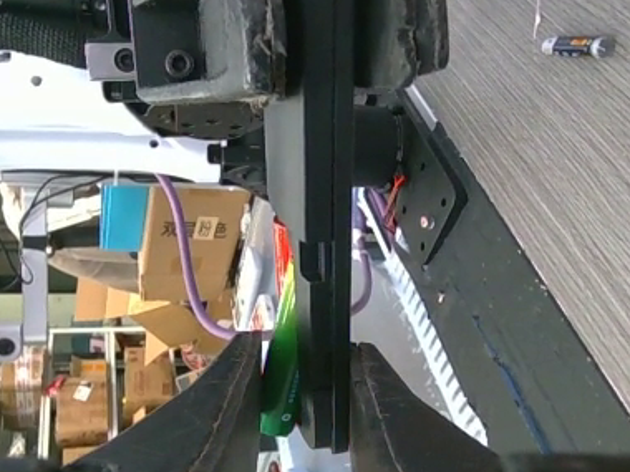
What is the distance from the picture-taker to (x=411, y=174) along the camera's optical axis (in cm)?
47.5

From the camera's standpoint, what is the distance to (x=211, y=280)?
1050 mm

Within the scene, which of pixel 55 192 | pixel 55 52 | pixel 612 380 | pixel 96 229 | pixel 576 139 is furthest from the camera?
pixel 96 229

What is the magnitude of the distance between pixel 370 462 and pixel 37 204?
771mm

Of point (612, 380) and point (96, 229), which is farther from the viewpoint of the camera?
point (96, 229)

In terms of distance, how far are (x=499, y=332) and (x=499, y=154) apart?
0.349ft

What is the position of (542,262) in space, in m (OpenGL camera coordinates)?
(0.124, -0.015, -0.351)

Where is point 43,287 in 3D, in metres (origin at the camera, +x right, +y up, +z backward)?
(-0.332, -0.063, -0.791)

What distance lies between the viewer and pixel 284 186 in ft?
0.40

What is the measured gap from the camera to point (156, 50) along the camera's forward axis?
15.6 centimetres

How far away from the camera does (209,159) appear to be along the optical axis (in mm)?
420

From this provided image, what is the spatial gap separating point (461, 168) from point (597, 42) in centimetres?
13.7

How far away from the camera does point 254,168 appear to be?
17.10 inches

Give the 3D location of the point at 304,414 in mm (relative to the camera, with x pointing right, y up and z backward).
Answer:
(-2, -37, -133)

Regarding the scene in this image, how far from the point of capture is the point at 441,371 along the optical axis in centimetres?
44.1

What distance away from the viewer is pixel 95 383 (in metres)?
3.69

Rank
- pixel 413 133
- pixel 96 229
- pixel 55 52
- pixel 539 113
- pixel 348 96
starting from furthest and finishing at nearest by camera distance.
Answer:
pixel 96 229, pixel 413 133, pixel 539 113, pixel 55 52, pixel 348 96

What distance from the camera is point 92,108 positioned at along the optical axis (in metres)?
0.34

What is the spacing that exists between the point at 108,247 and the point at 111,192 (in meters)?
0.12

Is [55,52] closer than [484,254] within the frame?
Yes

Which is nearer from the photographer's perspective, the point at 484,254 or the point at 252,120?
the point at 252,120

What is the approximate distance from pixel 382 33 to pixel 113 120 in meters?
0.28

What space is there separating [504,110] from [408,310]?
0.558ft
